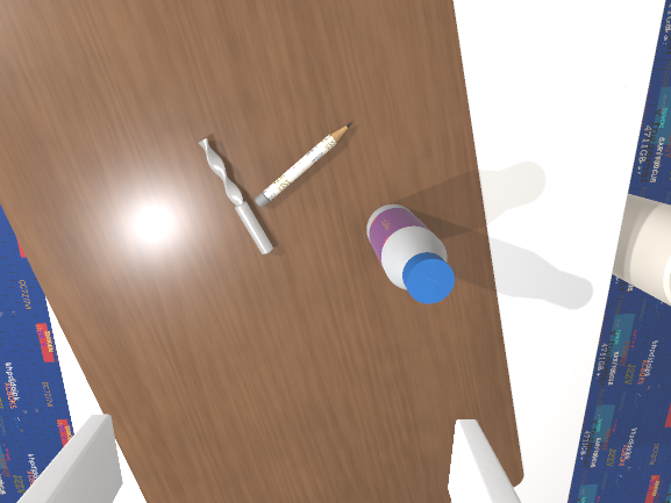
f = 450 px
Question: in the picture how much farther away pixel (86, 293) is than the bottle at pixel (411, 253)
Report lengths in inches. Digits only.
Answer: 4.0

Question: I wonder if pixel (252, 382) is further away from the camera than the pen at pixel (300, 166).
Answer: Yes

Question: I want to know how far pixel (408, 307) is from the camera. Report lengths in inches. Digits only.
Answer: 16.7

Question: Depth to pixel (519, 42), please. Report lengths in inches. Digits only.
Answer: 14.2

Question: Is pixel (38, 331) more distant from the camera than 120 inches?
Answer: No

